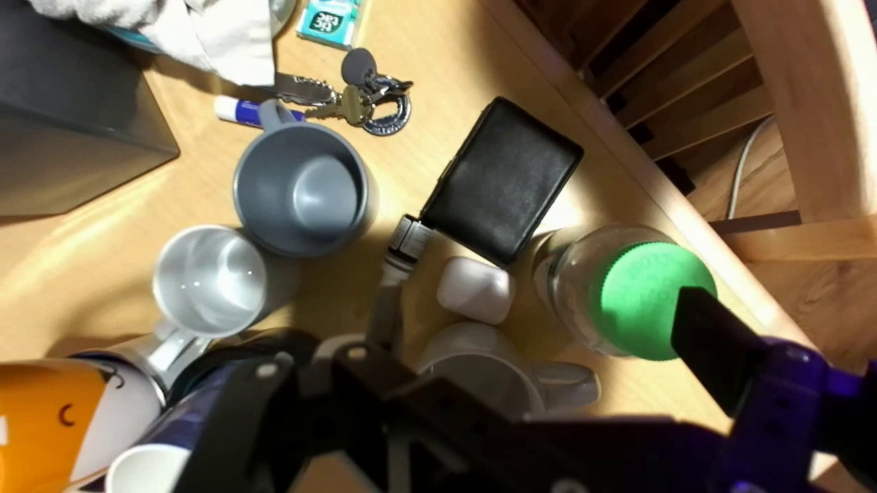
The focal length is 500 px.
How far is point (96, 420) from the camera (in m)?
0.298
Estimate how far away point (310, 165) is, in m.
0.398
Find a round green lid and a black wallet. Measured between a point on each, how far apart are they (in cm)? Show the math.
Round green lid: at (656, 268), depth ≈ 19.6 cm
Black wallet: at (507, 173), depth ≈ 38.1 cm
Gap across the image ≈ 7.3 cm
Depth gap = 38.1 - 19.6 = 18.5 cm
Total distance = sqrt(gap across the image^2 + depth gap^2) = sqrt(7.3^2 + 18.5^2) = 19.9 cm
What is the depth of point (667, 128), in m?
0.504
